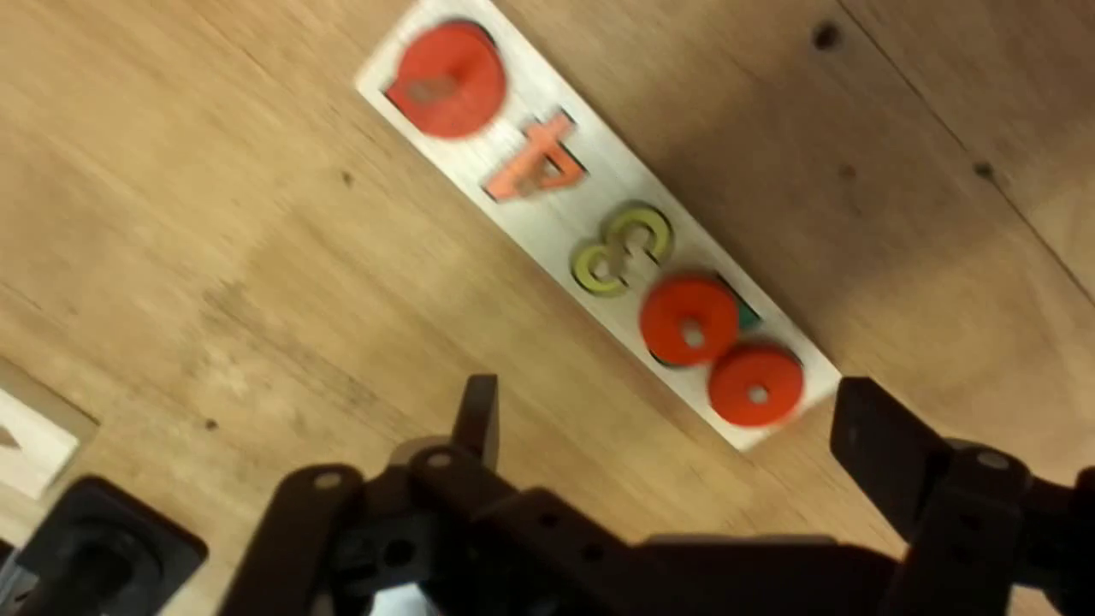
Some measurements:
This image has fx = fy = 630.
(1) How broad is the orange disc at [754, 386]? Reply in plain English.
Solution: The span of the orange disc at [754, 386] from edge to edge is 36 millimeters.
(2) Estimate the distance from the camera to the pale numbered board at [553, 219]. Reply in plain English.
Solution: The pale numbered board at [553, 219] is at a depth of 242 millimeters.
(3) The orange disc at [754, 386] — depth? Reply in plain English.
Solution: The orange disc at [754, 386] appears at a camera distance of 243 millimeters.
